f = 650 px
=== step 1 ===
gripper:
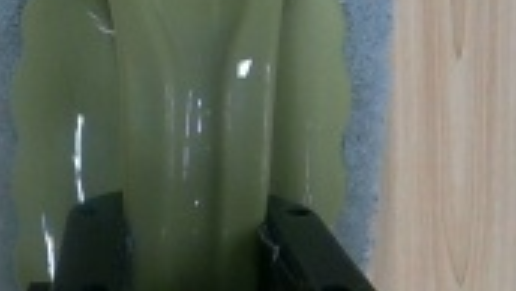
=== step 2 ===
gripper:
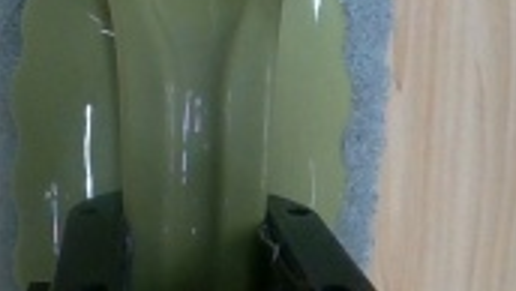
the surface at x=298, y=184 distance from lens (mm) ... 115
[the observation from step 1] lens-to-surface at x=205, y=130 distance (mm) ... 94
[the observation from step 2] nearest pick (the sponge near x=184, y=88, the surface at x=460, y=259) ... sponge near x=184, y=88
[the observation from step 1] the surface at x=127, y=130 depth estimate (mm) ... 93
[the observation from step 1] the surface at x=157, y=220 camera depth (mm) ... 92
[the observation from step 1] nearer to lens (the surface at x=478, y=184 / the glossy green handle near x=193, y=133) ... glossy green handle near x=193, y=133
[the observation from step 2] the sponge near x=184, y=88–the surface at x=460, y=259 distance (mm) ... 264
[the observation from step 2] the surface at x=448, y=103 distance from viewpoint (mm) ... 310
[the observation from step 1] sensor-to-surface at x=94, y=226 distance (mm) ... 88
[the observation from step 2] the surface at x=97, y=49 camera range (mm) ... 96
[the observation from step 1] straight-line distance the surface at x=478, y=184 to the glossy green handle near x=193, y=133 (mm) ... 239
